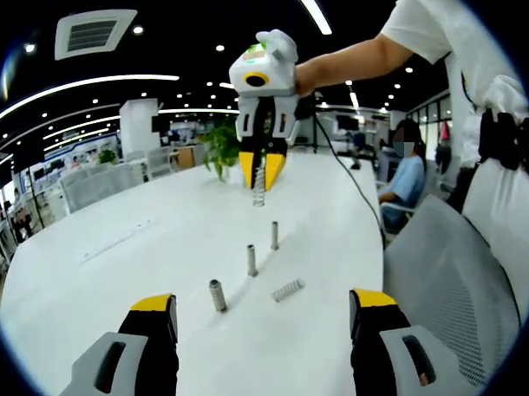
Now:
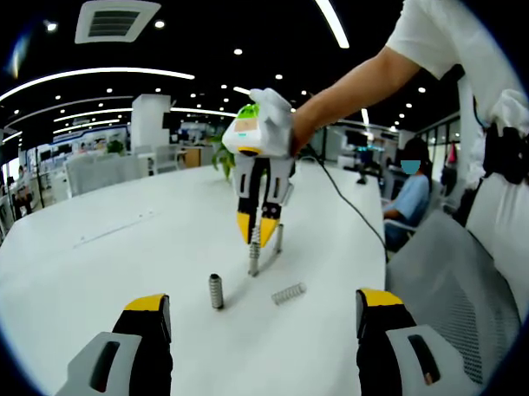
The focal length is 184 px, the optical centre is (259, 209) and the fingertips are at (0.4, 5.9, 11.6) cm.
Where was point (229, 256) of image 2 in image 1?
[228, 258]
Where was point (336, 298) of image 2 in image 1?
[334, 291]
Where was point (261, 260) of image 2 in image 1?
[259, 259]
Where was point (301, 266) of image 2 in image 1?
[299, 261]
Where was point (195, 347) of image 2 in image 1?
[202, 350]
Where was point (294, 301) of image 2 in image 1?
[293, 297]
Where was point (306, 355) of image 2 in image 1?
[306, 350]
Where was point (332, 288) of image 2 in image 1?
[330, 282]
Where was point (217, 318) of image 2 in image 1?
[220, 321]
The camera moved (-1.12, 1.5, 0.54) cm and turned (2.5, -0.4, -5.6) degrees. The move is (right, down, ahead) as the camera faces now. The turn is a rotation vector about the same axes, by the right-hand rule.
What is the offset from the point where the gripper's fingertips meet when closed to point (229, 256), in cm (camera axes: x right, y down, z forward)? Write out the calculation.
In image 1: (228, 258)
Lens distortion: small
Corrected for the turn = (228, 258) rotated by (-2.5, 0.4, 5.6) degrees = (224, 263)
Disparity in y = 263 − 256 = 7 px, too small to triangulate
Depth ≈ 33.2 cm
Right of the camera ≈ -5.7 cm
Down from the camera ≈ 8.8 cm
From the fingertips = (right, down, depth) − fingertips = (-5.7, 8.8, 33.2) − (0.4, 5.9, 11.6) = (-6.1, 2.9, 21.6) cm
Is that point where the fingertips would close? no
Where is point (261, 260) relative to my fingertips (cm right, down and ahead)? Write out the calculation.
In image 1: (259, 259)
Lens distortion: small
Corrected for the turn = (259, 259) rotated by (-2.5, 0.4, 5.6) degrees = (255, 268)
Disparity in y = 268 − 260 = 8 px, too small to triangulate
Depth ≈ 32.7 cm
Right of the camera = (x − centre x) × depth / focal length = (261 − 259) × 32.7 / 184 = 0.4 cm
Down from the camera = (y − centre y) × depth / focal length = (260 − 209) × 32.7 / 184 = 9.1 cm
From the fingertips = (right, down, depth) − fingertips = (0.4, 9.1, 32.7) − (0.4, 5.9, 11.6) = (0.0, 3.2, 21.1) cm
Is that point where the fingertips would close? no
